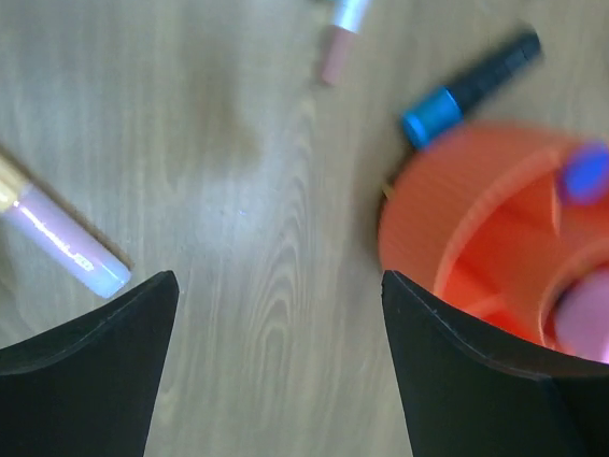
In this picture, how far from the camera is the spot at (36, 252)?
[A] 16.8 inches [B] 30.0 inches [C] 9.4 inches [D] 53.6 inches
C

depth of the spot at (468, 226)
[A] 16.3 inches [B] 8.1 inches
B

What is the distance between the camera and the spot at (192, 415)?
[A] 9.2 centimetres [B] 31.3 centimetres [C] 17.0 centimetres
B

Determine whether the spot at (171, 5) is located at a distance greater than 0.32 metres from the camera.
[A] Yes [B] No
B

